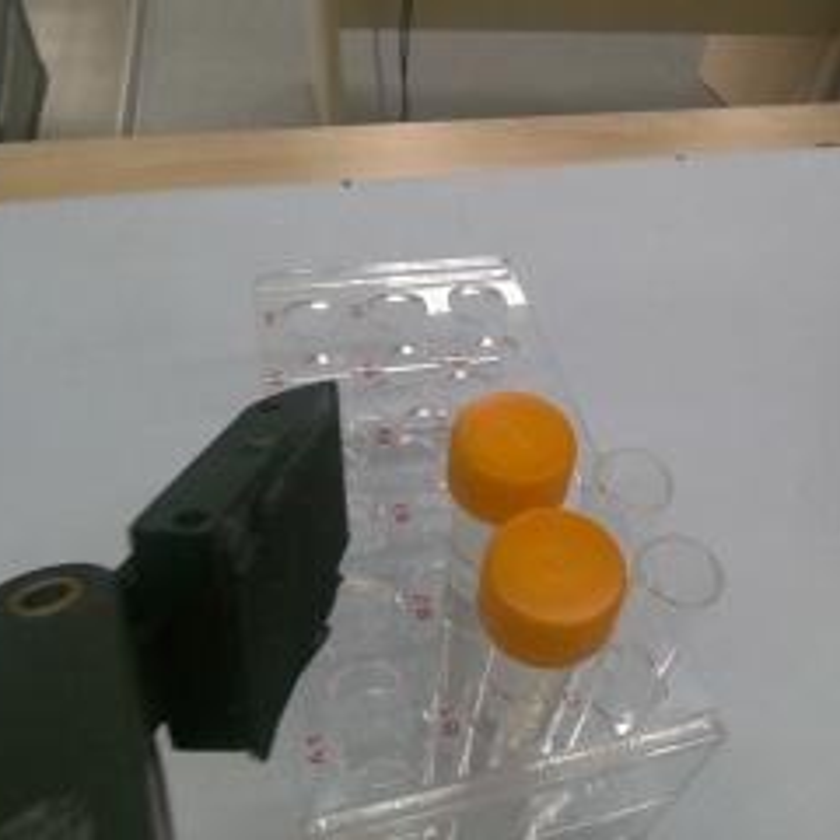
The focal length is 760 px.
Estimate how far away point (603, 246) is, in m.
0.384
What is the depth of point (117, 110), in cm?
178.5
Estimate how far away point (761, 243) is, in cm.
40.2
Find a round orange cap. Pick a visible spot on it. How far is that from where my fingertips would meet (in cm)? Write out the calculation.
Where the fingertips would meet: pixel (588, 433), depth ≈ 11.2 cm
Round orange cap: pixel (551, 600), depth ≈ 10.5 cm
Ahead = object depth − fingertip depth = 10.5 − 11.2 = -0.7 cm
Right of the fingertips ≈ -0.6 cm
Down from the fingertips ≈ 2.3 cm
Distance = √(ahead² + right² + down²) = √((-0.7)² + (-0.6)² + 2.3²) = 2.5 cm
